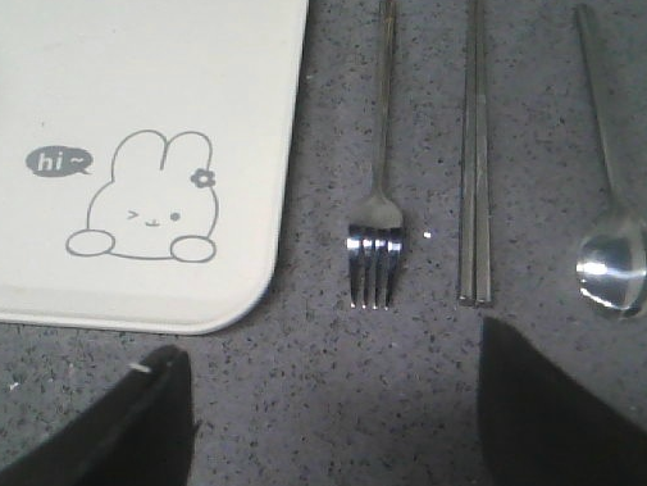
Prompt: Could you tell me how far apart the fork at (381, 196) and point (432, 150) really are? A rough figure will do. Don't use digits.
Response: thirty-seven millimetres

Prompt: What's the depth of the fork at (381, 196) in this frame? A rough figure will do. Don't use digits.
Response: two hundred ninety-four millimetres

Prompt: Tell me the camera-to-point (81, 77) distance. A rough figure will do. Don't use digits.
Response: three hundred twenty-nine millimetres

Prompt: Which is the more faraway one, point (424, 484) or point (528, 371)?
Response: point (424, 484)

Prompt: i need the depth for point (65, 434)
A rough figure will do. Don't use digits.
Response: eighty-five millimetres

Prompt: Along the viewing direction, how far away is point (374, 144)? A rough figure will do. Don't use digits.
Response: three hundred nine millimetres

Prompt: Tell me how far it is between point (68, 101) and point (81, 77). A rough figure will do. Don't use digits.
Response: sixteen millimetres

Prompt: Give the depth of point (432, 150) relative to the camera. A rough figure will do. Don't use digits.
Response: three hundred six millimetres

